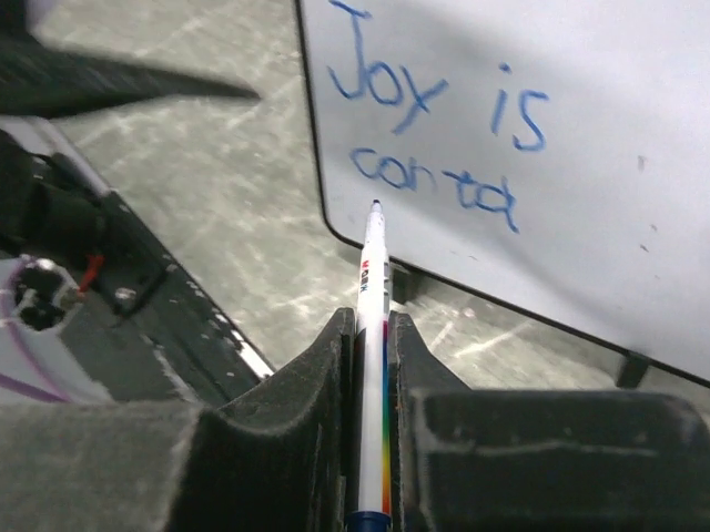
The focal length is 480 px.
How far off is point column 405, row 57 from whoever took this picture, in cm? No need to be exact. 24 centimetres
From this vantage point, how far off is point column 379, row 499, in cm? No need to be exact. 10 centimetres
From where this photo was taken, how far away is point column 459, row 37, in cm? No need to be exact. 22 centimetres
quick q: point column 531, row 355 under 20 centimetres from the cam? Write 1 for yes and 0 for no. 0
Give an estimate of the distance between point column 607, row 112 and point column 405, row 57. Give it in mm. 101 millimetres
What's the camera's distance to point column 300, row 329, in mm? 387 millimetres
